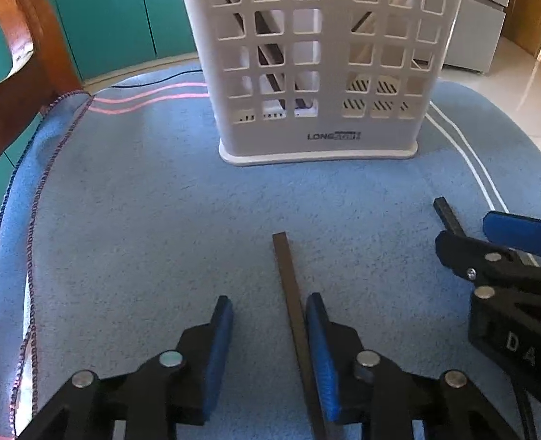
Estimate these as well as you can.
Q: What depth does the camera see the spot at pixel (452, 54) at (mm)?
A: Around 1210 millimetres
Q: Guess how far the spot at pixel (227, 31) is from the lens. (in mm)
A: Around 119 millimetres
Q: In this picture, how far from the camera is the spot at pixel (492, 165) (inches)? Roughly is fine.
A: Around 7 inches
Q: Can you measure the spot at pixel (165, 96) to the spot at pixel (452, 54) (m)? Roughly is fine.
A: Around 1.67 metres
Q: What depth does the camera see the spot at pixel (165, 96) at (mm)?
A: Around 230 millimetres
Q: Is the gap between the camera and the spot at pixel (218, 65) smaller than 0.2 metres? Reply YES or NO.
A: YES
